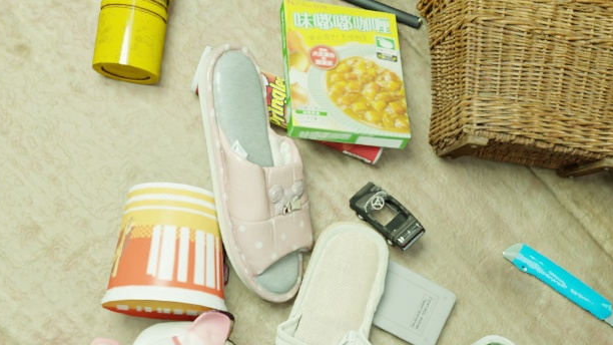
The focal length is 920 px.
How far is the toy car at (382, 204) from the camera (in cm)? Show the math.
Edges: (358, 191), (415, 241)
Real size across the view ≈ 8.5 cm
Size in pixels = sqrt((415 - 358)^2 + (241 - 191)^2) = 76 px
Distance = focal length * real size / size in pixels = 920 * 8.5 / 76 = 102.9 cm
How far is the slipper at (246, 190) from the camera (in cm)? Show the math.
Edges: (234, 46), (280, 303)
Real size across the view ≈ 27.0 cm
Size in pixels = sqrt((280 - 234)^2 + (303 - 46)^2) = 261 px
Distance = focal length * real size / size in pixels = 920 * 27.0 / 261 = 95.2 cm
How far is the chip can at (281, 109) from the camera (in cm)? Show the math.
Edges: (194, 71), (382, 150)
Real size across the view ≈ 22.3 cm
Size in pixels = sqrt((382 - 194)^2 + (150 - 71)^2) = 204 px
Distance = focal length * real size / size in pixels = 920 * 22.3 / 204 = 100.6 cm
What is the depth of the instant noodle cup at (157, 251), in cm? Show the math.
Edges: (164, 182), (164, 319)
Real size across the view ≈ 14.1 cm
Size in pixels = 319 - 182 = 137 px
Distance = focal length * real size / size in pixels = 920 * 14.1 / 137 = 94.7 cm
